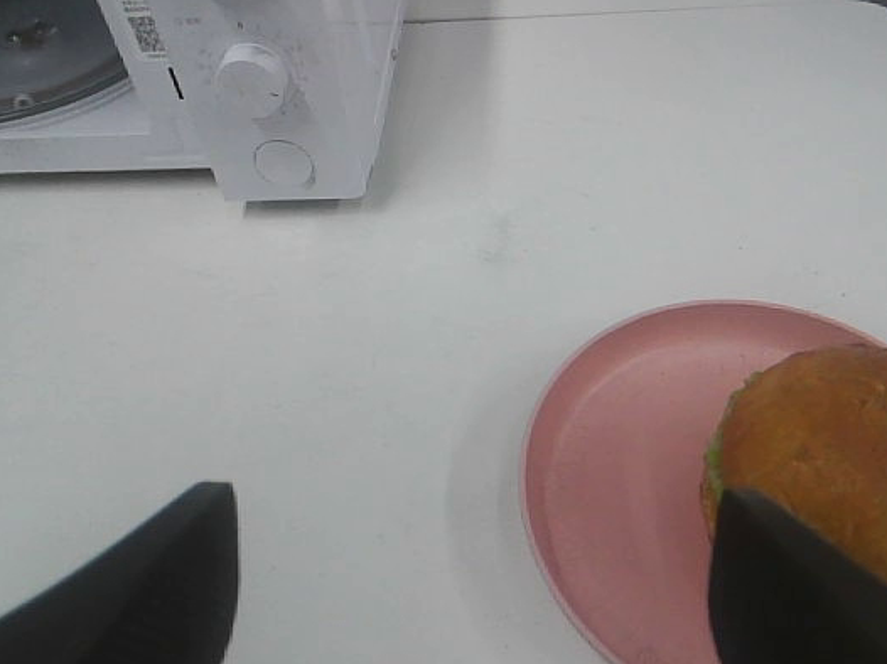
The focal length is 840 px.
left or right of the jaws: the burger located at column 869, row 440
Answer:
Right
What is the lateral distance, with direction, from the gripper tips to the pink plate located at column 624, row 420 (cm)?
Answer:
7.5 cm right
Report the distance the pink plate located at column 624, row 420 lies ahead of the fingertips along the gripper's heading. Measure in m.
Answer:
~0.266 m
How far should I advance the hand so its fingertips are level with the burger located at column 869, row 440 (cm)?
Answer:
~14.4 cm
